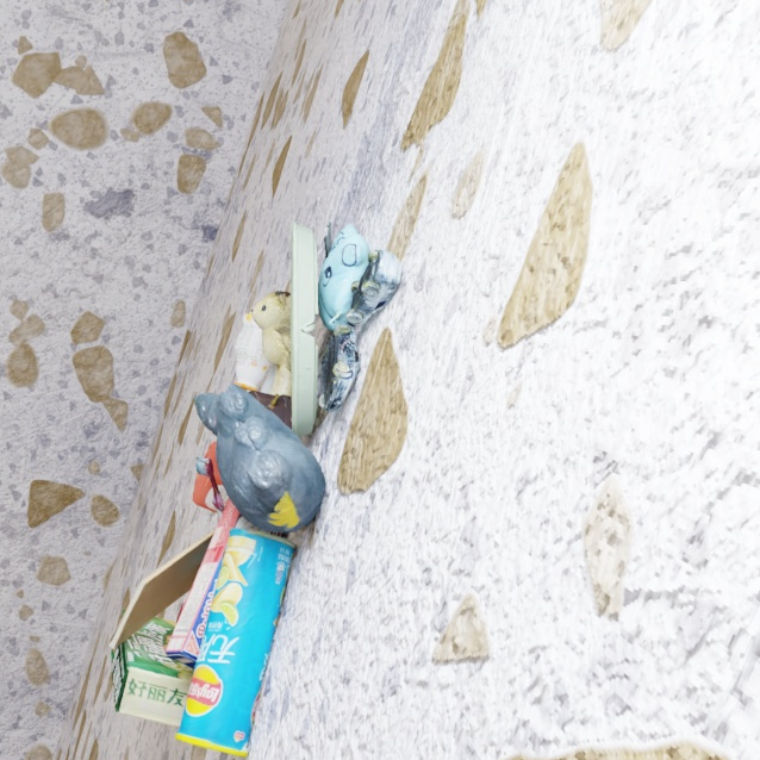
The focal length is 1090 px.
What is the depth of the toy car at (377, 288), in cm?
102.8
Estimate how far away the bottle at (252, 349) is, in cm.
151.1
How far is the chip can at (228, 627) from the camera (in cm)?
106.8
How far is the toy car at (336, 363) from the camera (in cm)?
106.1
